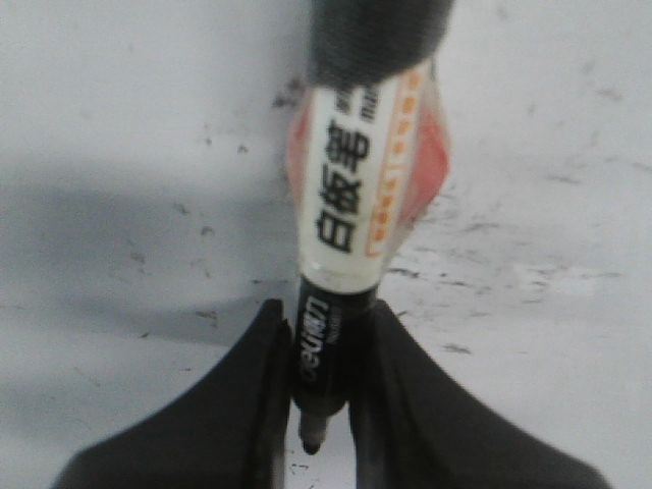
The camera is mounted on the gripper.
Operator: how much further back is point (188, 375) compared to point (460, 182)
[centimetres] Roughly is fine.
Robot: 5 cm.
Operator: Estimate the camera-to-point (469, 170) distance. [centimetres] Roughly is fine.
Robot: 10 cm.
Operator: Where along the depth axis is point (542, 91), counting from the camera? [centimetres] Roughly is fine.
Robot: 9 cm.
